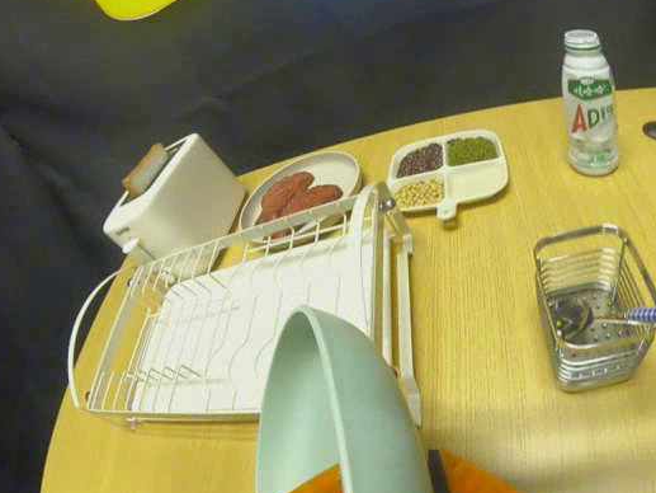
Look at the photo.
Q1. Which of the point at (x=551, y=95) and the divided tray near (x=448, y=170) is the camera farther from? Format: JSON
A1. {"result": "point at (x=551, y=95)"}

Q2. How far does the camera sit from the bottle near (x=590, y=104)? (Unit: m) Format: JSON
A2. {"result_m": 0.342}

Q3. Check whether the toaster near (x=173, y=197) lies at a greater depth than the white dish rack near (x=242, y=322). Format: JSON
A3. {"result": true}

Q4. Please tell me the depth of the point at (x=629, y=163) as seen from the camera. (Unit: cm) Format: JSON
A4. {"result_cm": 40.0}

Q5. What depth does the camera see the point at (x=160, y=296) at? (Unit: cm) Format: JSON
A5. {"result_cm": 60.6}

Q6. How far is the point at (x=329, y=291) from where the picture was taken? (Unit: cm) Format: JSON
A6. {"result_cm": 44.9}

